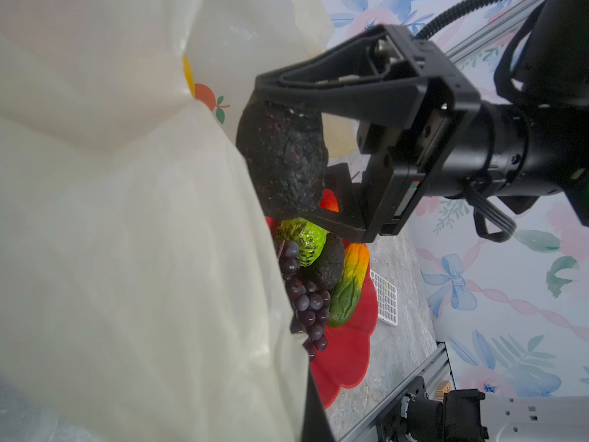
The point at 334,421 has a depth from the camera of 34 cm.
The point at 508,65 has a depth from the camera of 16 cm.
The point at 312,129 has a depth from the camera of 13 cm.
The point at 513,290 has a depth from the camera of 60 cm.
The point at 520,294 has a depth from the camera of 58 cm.
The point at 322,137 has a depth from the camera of 14 cm.
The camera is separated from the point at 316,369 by 30 cm.
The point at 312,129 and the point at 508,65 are 14 cm apart.
